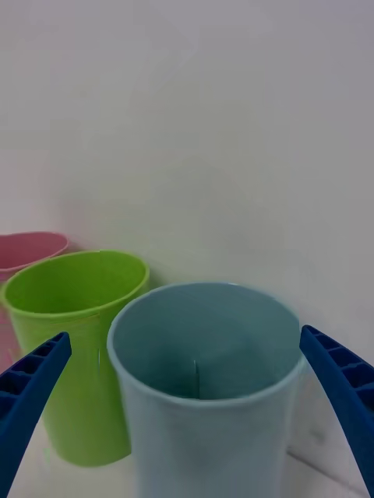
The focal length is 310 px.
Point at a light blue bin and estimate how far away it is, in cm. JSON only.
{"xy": [206, 420], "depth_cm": 19.4}
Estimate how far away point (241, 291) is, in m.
0.318
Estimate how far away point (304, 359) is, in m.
0.215
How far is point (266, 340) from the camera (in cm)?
30.4
